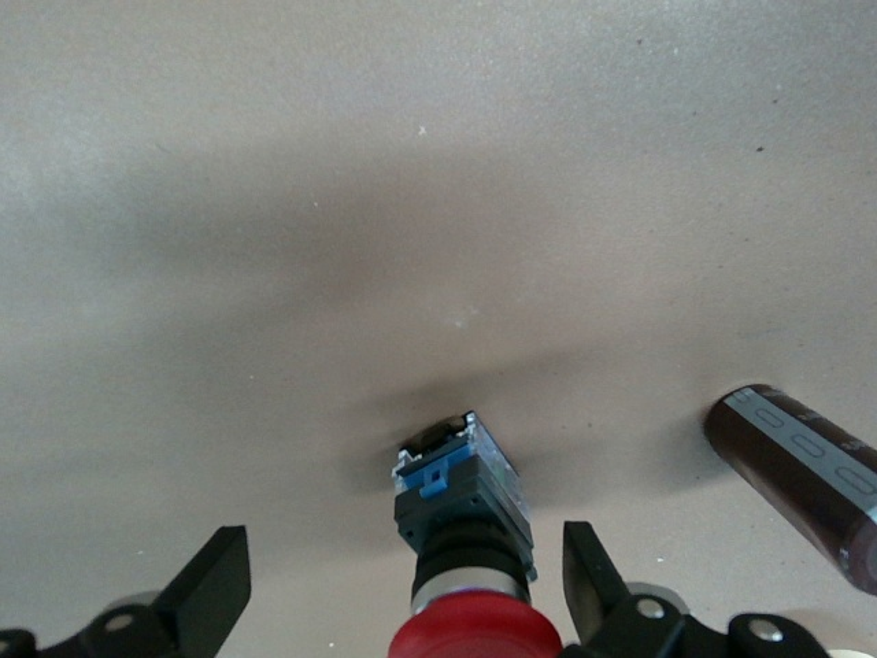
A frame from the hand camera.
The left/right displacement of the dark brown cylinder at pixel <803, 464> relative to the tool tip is 11 centimeters to the right.
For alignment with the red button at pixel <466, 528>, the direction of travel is right.
